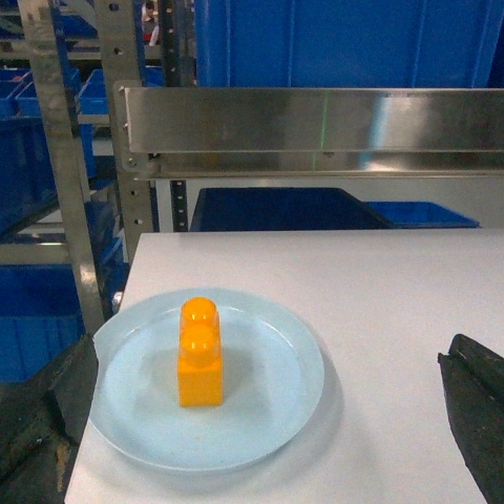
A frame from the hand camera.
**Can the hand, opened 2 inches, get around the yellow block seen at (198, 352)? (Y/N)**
Y.

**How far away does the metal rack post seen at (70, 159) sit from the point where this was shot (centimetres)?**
Somewhere near 57.6 centimetres.

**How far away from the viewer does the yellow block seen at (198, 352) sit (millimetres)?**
Somewhere near 283 millimetres.

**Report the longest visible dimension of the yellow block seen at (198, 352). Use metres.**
Looks like 0.078 metres.

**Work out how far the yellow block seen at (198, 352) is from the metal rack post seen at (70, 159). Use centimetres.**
Just about 40.5 centimetres.

